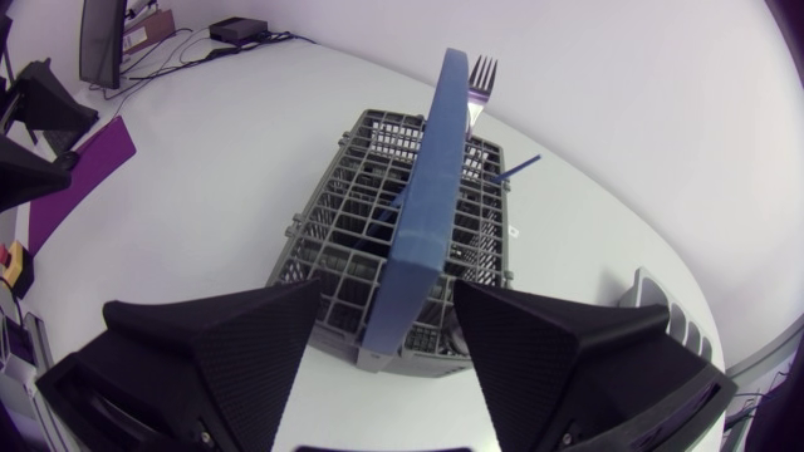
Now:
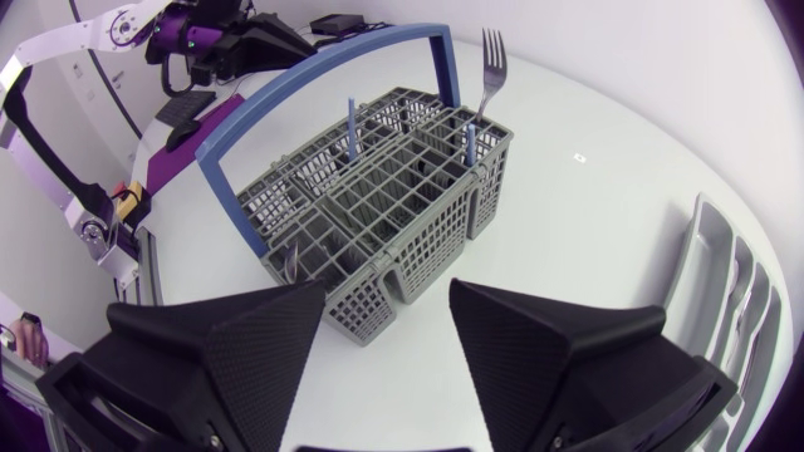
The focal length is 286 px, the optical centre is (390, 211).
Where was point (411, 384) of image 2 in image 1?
out of view
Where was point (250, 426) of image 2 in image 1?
on the gripper
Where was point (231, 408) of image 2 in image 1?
on the gripper
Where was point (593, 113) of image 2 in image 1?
[524, 167]
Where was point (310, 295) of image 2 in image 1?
on the gripper
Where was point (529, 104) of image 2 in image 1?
hidden
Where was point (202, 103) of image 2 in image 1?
[84, 126]
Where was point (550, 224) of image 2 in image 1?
hidden
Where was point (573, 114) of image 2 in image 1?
hidden
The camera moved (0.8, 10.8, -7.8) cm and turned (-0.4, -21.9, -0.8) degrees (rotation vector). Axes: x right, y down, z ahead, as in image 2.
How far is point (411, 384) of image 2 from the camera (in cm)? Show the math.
Match in image 1: out of view, so can't triangulate
Estimated depth: about 22.3 cm
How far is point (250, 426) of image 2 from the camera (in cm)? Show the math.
Match in image 1: it moves with the camera, so can't triangulate
Estimated depth: about 5.1 cm
